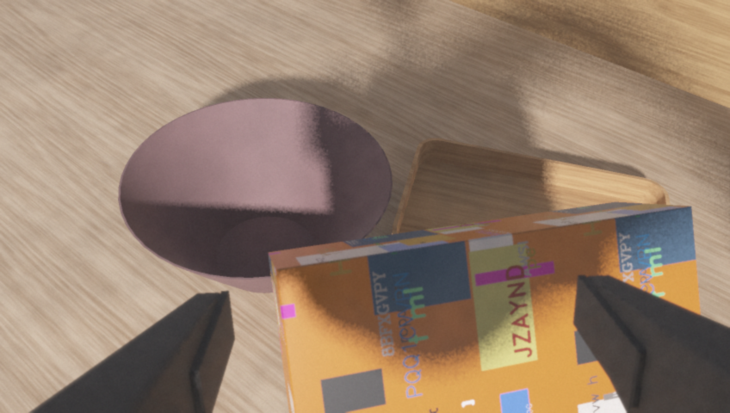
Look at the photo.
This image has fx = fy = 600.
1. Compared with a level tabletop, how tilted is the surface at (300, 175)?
approx. 57°
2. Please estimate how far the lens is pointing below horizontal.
approx. 44°
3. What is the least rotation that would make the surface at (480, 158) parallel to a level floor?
approx. 90°
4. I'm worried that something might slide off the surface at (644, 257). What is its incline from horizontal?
approx. 48°
